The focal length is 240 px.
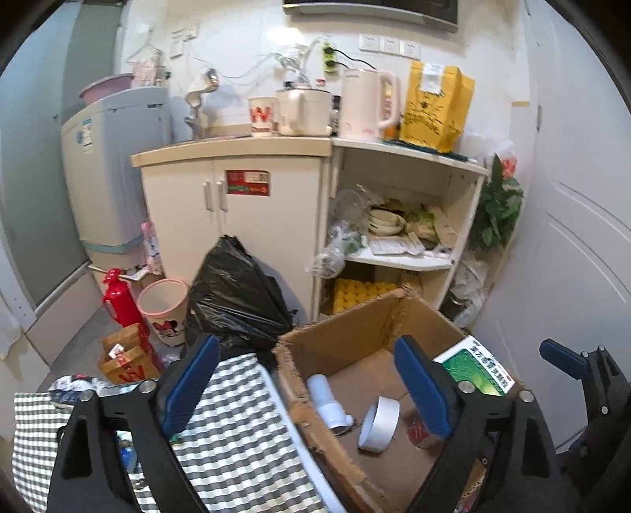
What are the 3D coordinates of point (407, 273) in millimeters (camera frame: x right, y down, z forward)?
(512, 15, 1157)

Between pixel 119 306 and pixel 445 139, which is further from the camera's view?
pixel 119 306

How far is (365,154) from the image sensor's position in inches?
36.50

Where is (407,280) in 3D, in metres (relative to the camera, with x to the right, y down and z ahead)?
(0.495, 0.049, 1.115)

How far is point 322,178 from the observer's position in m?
0.642

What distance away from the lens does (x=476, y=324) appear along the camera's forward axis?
0.981 meters

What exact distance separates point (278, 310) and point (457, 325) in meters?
0.836

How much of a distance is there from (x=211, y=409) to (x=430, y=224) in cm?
89.7

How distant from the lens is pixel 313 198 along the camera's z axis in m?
0.673

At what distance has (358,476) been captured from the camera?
0.479ft

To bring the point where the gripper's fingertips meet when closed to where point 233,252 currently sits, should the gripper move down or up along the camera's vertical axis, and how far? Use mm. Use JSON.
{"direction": "up", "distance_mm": 90}

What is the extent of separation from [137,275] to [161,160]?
0.543m

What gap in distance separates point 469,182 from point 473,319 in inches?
28.90

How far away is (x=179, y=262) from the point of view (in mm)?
918

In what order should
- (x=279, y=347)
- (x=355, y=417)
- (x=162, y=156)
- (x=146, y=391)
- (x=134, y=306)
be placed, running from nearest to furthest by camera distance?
(x=146, y=391), (x=279, y=347), (x=355, y=417), (x=162, y=156), (x=134, y=306)

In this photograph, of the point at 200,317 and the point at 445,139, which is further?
the point at 200,317

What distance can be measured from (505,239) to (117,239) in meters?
1.571

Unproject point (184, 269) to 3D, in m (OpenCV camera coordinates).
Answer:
(-0.509, -0.006, 0.935)

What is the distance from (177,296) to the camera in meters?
0.955

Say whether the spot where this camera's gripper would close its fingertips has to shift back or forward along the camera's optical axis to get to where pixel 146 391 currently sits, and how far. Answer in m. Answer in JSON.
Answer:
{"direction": "back", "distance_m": 0.065}

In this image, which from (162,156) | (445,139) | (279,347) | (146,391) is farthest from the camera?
(162,156)

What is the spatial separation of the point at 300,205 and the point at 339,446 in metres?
0.626

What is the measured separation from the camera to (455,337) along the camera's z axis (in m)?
0.290

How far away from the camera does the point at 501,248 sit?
815 mm

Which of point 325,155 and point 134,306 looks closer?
point 325,155

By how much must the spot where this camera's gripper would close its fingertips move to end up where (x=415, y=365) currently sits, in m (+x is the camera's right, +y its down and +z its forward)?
(0.047, 0.005, -0.040)

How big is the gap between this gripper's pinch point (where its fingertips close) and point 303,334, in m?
0.164
